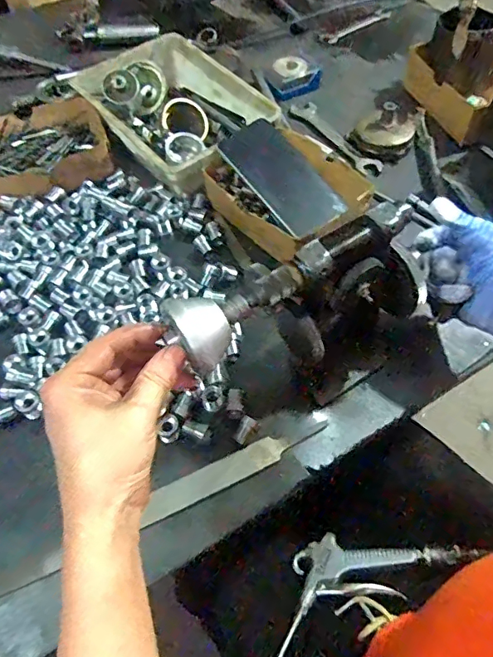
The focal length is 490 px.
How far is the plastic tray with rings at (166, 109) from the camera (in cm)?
64.6
